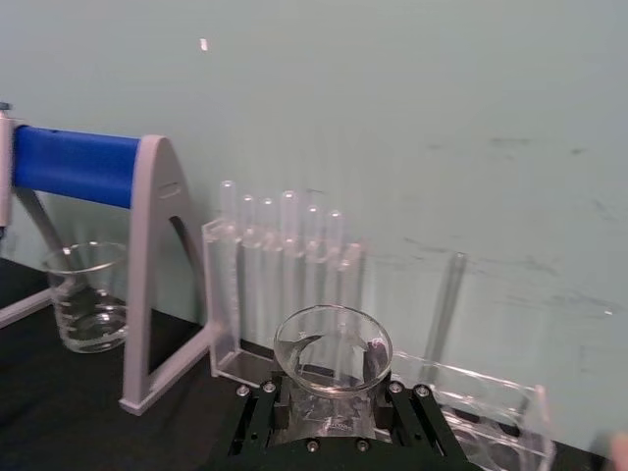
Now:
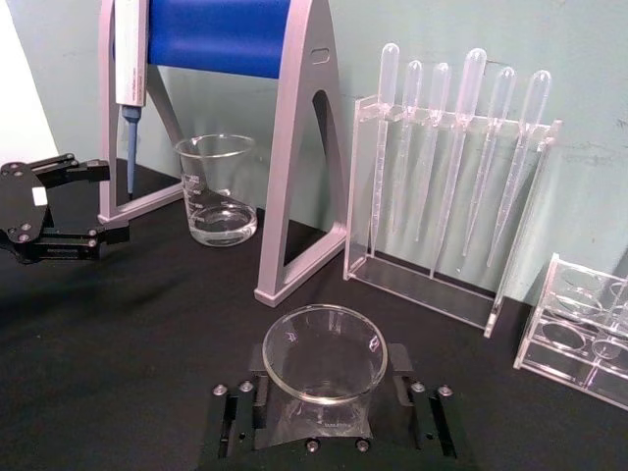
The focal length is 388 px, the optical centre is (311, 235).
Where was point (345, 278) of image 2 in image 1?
[214, 375]
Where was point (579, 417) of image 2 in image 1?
out of view
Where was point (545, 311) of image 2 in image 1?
hidden
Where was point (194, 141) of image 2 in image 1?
[67, 251]
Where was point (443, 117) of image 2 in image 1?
[275, 238]
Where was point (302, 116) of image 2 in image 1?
[155, 239]
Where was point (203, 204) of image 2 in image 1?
[74, 314]
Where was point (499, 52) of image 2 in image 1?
[318, 183]
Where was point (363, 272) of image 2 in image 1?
[234, 366]
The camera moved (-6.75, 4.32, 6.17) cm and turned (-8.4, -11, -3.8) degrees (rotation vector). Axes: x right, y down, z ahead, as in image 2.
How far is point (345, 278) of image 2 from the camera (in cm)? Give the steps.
Same point in image 1: (214, 375)
Lens distortion: small
With the camera's turn undone = (214, 375) rotated by (8.4, 11, 3.8) degrees = (286, 306)
Shift in x = 286 - 345 = -59 px
Pixels from centre = 286 - 311 = -25 px
Depth = (focal length · move right - pixels from centre · move ahead) / shift = (388 · (-6.75) - (-25) · 6.17) / (-59) = (-2619 - (-154.25)) / (-59) = -2464.75 / (-59) = 41.8 cm
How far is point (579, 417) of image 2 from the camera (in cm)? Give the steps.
Same point in image 1: out of view, so can't triangulate
Depth ≈ 27.6 cm
